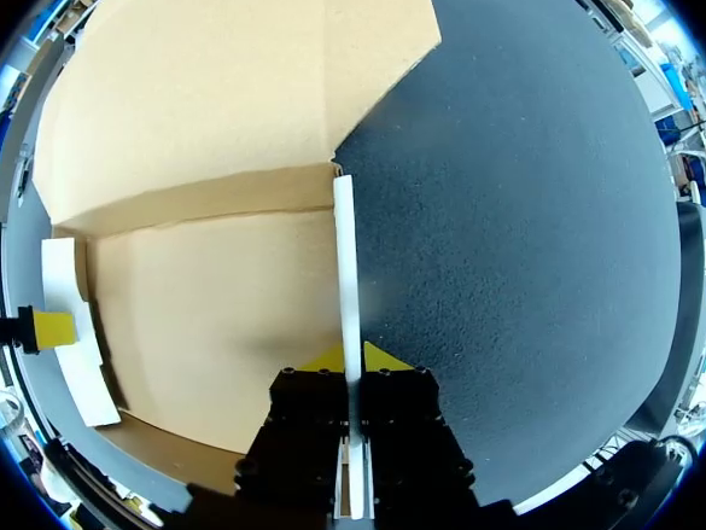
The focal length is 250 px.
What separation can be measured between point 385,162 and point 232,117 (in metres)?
0.08

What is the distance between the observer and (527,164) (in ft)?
0.35

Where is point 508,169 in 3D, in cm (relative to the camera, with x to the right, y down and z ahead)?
(8.1, -4.9, 10.8)

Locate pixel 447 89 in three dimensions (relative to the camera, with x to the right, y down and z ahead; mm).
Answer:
(50, -94, 107)

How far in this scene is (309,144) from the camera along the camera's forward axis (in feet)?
0.35

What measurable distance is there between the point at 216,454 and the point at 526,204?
230 millimetres

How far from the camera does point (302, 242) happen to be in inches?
4.12

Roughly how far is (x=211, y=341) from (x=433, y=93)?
16.9cm

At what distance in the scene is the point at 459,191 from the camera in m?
0.11

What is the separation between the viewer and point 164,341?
107 millimetres

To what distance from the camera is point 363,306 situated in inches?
4.30

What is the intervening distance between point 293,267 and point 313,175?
42mm

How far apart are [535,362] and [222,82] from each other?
24.4 cm

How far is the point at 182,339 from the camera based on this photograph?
0.350 ft

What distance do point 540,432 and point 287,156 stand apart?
235 millimetres

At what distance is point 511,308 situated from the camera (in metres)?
0.11

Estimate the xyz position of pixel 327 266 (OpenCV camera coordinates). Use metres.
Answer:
(-0.010, 0.000, 0.105)

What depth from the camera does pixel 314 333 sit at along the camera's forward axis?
10.6cm
